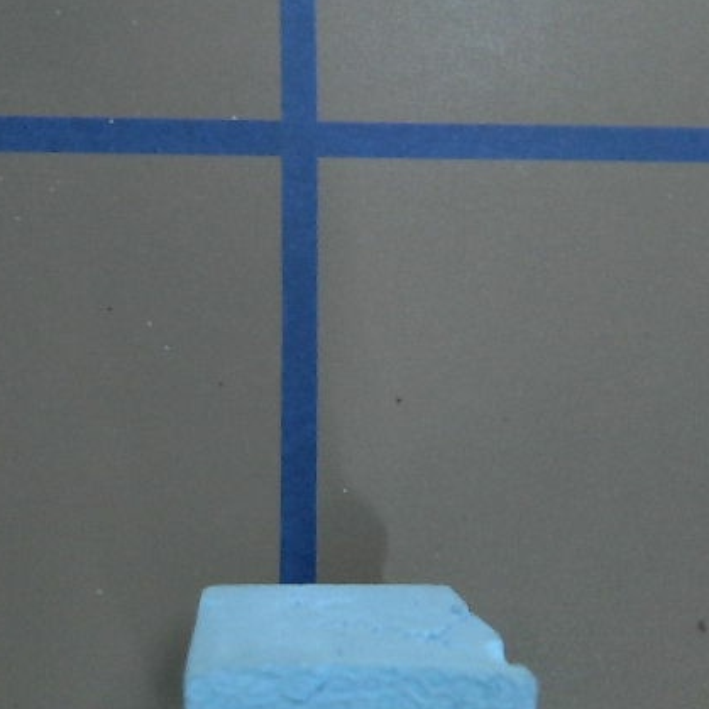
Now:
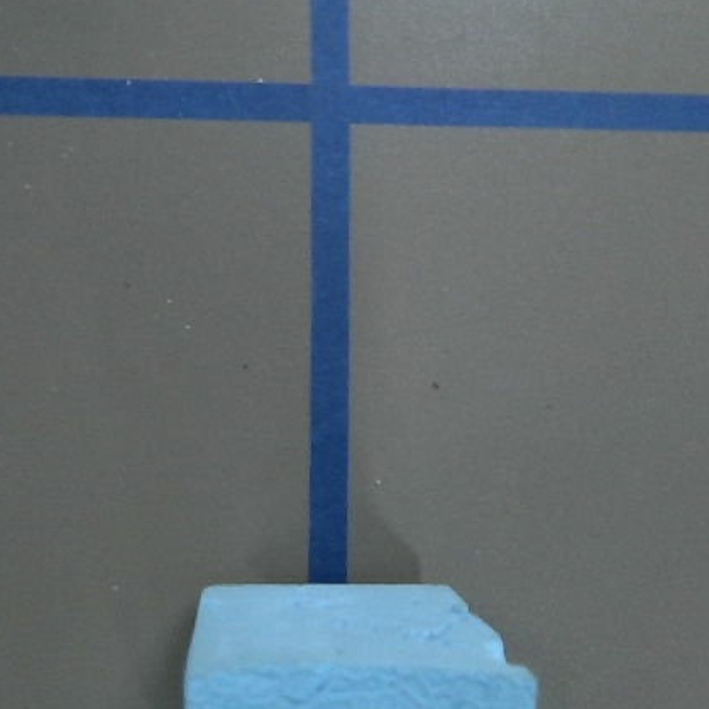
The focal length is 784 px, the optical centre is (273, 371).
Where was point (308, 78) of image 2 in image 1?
[279, 116]
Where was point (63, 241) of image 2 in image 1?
[51, 268]
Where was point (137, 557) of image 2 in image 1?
[121, 562]
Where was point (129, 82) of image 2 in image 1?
[111, 120]
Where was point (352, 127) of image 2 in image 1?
[320, 161]
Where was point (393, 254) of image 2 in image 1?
[358, 278]
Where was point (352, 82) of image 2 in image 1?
[320, 118]
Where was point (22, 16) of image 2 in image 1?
[12, 59]
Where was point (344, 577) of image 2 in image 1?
[314, 580]
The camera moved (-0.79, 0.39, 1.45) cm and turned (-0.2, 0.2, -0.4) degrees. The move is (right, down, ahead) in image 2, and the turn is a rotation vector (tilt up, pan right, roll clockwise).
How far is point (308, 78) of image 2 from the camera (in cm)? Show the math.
Match in image 1: (279, 116)
Lens distortion: small
With the camera's turn undone = (279, 116) rotated by (0.2, -0.2, 0.4) degrees = (278, 113)
Parallax in y = 113 - 78 = 35 px
Pixels from centre = 113 - 371 = -258 px
Depth = (focal length * move down - pixels from centre * move ahead) / parallax = (784 * 0.39 - (-258) * 1.45) / 35 = (305.76 - (-374.1)) / 35 = 679.86 / 35 = 19.4 cm
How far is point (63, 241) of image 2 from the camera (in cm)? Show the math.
Match in image 1: (51, 268)
Lens distortion: small
With the camera's turn undone = (51, 268) rotated by (0.2, -0.2, 0.4) degrees = (49, 264)
Parallax in y = 264 - 241 = 23 px
Pixels from centre = 264 - 371 = -107 px
Depth = (focal length * move down - pixels from centre * move ahead) / parallax = (784 * 0.39 - (-107) * 1.45) / 23 = (305.76 - (-155.15)) / 23 = 460.91 / 23 = 20.0 cm
